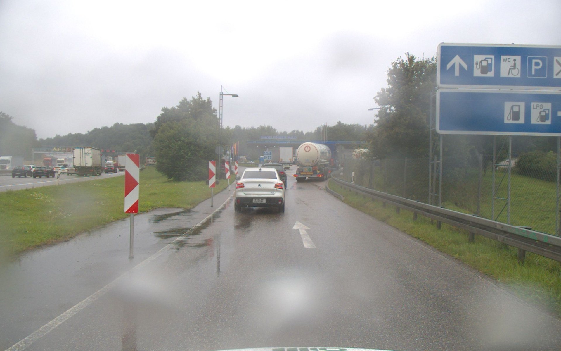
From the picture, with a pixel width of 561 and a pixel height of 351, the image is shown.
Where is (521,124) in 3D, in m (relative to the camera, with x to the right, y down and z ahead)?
(7.03, -1.37, 14.01)

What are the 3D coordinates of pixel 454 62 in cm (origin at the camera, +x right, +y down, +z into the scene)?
(503, -313, 1400)

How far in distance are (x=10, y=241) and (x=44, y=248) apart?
0.71 m

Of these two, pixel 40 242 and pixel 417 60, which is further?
pixel 417 60

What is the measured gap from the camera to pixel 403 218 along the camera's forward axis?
46.8 ft

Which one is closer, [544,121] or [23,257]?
[23,257]

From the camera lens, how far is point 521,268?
739 cm

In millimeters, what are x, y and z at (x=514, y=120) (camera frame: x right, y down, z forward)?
(6807, -1474, 14012)

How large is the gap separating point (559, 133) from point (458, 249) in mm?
7441

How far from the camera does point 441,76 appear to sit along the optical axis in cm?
1402

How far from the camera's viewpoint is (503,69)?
45.9 feet

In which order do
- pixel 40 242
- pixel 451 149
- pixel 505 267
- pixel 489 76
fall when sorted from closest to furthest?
1. pixel 505 267
2. pixel 40 242
3. pixel 489 76
4. pixel 451 149

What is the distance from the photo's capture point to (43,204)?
1896cm

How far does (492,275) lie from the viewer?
23.9 feet

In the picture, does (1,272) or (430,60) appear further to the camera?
(430,60)

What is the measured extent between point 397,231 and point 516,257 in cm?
438

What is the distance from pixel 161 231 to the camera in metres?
8.31

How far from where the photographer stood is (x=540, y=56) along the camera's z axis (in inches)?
552

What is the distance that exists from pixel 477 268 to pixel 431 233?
3387 millimetres

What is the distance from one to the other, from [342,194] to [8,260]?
1743 cm

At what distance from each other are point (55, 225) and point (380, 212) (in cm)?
1021

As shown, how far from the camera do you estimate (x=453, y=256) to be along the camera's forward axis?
342 inches

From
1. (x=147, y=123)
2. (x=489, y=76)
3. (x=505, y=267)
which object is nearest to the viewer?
(x=505, y=267)
